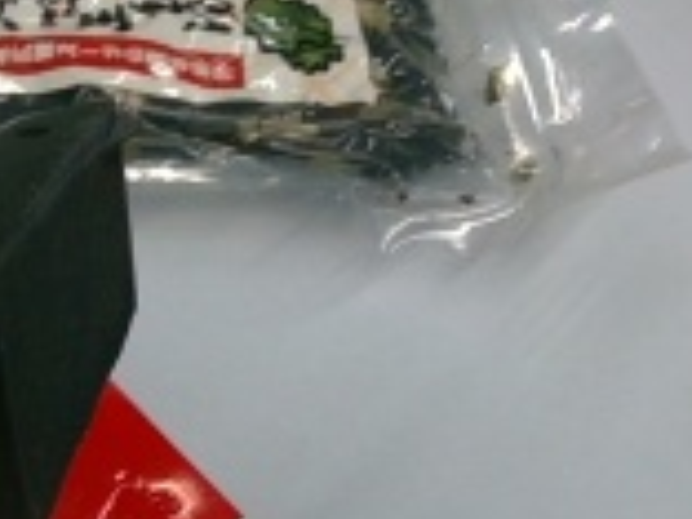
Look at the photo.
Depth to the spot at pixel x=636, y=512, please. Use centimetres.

21.9 cm

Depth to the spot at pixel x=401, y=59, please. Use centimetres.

27.3 cm

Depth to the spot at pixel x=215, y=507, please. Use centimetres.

19.8 cm

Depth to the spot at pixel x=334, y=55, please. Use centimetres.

26.4 cm

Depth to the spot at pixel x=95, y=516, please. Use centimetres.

19.1 cm

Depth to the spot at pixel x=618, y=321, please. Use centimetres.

25.0 cm

